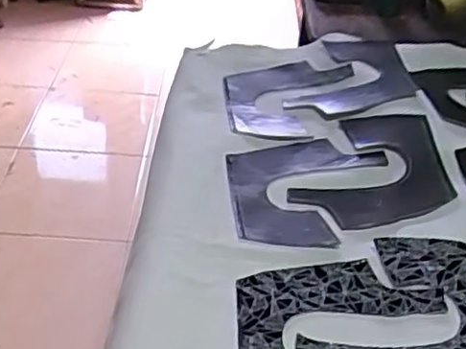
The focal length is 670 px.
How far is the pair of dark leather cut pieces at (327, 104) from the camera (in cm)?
90.7
